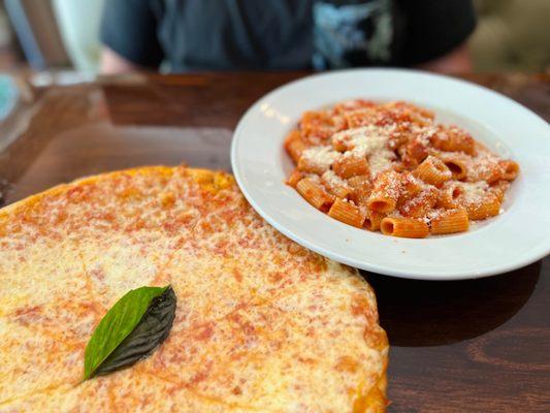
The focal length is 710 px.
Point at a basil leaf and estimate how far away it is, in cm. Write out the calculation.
Position in the image: (130, 329)
Edge pixels: (84, 375), (172, 289)
Span in the image = sqrt((172 - 84)^2 + (375 - 289)^2) = 123 px
Physical span: about 7.6 cm
Depth = focal length * physical span / span in the image = 710 * 7.6 / 123 = 43.9 cm
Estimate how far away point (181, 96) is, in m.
0.682
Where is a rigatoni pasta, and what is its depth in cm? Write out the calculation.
Position in the image: (395, 169)
Edge pixels: (284, 145), (505, 192)
Span in the image = sqrt((505 - 284)^2 + (192 - 145)^2) = 226 px
Physical span: about 16.6 cm
Depth = focal length * physical span / span in the image = 710 * 16.6 / 226 = 52.2 cm
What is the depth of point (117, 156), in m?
0.607
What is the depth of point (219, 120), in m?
0.647
